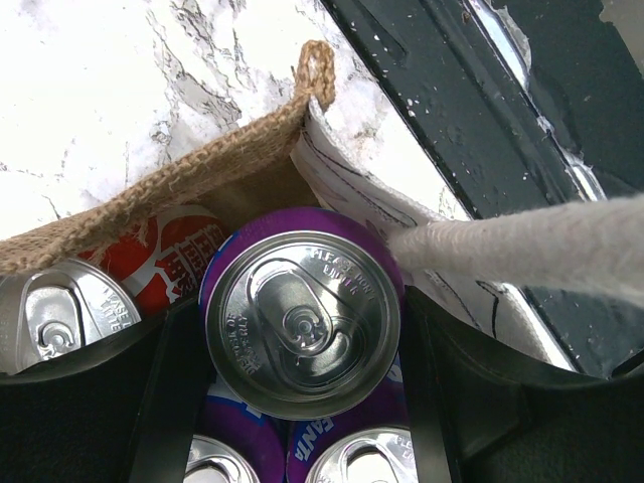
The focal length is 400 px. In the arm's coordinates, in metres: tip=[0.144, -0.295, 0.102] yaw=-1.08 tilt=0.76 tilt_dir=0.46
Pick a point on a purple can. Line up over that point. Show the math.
Purple can: at (302, 307)
Where the gripper would land: (306, 295)
Gap right in the image ≈ -0.001 m
Gap up in the image ≈ 0.006 m (measured in the arm's xy plane; from this camera angle, the point appears below the landing spot)
Image right, in the arm's axes = (cos(yaw), sin(yaw)) = (cos(-1.08), sin(-1.08)) = (0.471, -0.882)
Image up, in the arm's axes = (-sin(yaw), cos(yaw)) = (0.882, 0.471)
Move = gap right * image right + gap up * image up = -0.001 * (0.471, -0.882) + 0.006 * (0.882, 0.471) = (0.005, 0.004) m
Target = tip + move = (0.144, -0.295) + (0.005, 0.004) = (0.149, -0.291) m
Length of the move = sqrt(0.005^2 + 0.004^2) = 0.006 m
Lined up before moving (within 0.02 m)? 0.006 < 0.02, so yes
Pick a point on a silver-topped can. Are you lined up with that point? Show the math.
Silver-topped can: at (60, 312)
Where the gripper would land: (306, 295)
Gap right in the image ≈ -0.072 m
Gap up in the image ≈ 0.003 m
Image right, in the arm's axes = (cos(yaw), sin(yaw)) = (cos(-1.08), sin(-1.08)) = (0.471, -0.882)
Image up, in the arm's axes = (-sin(yaw), cos(yaw)) = (0.882, 0.471)
Move = gap right * image right + gap up * image up = -0.072 * (0.471, -0.882) + 0.003 * (0.882, 0.471) = (-0.031, 0.065) m
Target = tip + move = (0.144, -0.295) + (-0.031, 0.065) = (0.113, -0.230) m
Length of the move = sqrt((-0.031)^2 + 0.065^2) = 0.072 m
Lined up (within 0.02 m)? 0.072 >= 0.02, so no
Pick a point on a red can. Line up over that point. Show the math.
Red can: at (166, 252)
Where the gripper would land: (306, 295)
Gap right in the image ≈ -0.046 m
Gap up in the image ≈ 0.019 m
Image right, in the arm's axes = (cos(yaw), sin(yaw)) = (cos(-1.08), sin(-1.08)) = (0.471, -0.882)
Image up, in the arm's axes = (-sin(yaw), cos(yaw)) = (0.882, 0.471)
Move = gap right * image right + gap up * image up = -0.046 * (0.471, -0.882) + 0.019 * (0.882, 0.471) = (-0.005, 0.050) m
Target = tip + move = (0.144, -0.295) + (-0.005, 0.050) = (0.139, -0.245) m
Length of the move = sqrt((-0.005)^2 + 0.050^2) = 0.050 m
Lined up before moving (within 0.02 m)? 0.050 >= 0.02, so no
